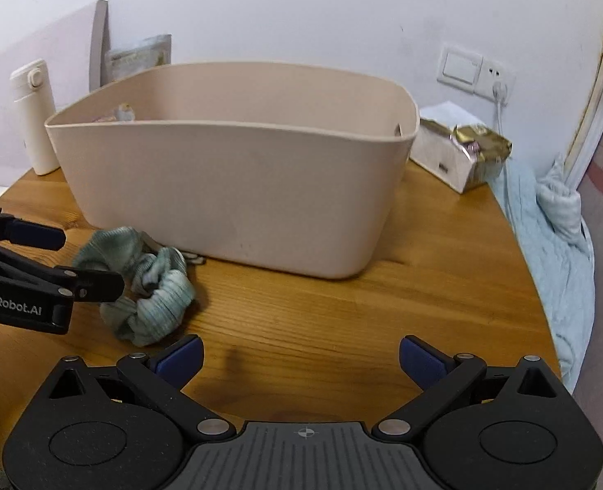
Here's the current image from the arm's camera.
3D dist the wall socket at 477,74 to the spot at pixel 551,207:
12 inches
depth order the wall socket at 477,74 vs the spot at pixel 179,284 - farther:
the wall socket at 477,74
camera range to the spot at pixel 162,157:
6 inches
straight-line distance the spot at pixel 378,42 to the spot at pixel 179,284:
23 inches
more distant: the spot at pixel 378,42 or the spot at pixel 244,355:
the spot at pixel 378,42
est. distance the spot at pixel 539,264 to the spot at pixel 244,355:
17 inches
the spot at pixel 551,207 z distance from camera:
17 inches
